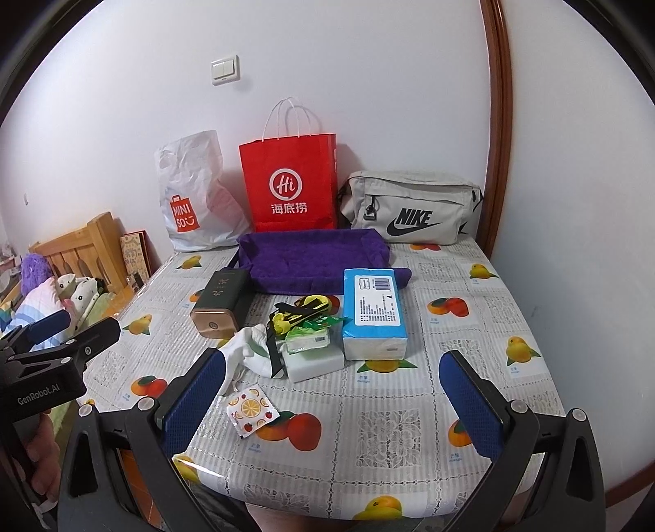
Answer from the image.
Would you say the purple towel seen at <315, 258> is behind the blue tissue pack seen at <373, 311>, depth-wise, from the camera's view?
(a) Yes (b) No
Answer: a
Would you say point <287, 375> is behind the fruit-print sachet seen at <252, 409>, depth-wise, from the camera's view?
(a) Yes (b) No
Answer: a
Would you say point <228, 109> is behind the green tissue packet seen at <309, 338>, depth-wise, from the camera's view?
(a) Yes (b) No
Answer: a
Would you say point <282, 474> is behind point <141, 335>, depth-wise, from the camera's view?
(a) No (b) Yes
Answer: a
Would you say point <530, 406> is behind point <407, 278>, depth-wise, from the camera's view?
(a) No (b) Yes
Answer: a
I'm wondering how far the green tissue packet seen at <309, 338> is from point <282, 474>.
(a) 5 centimetres (b) 9 centimetres (c) 3 centimetres (d) 18 centimetres
Answer: d
What distance separates point <246, 337> from the camera?
(a) 35 centimetres (b) 51 centimetres
Answer: a
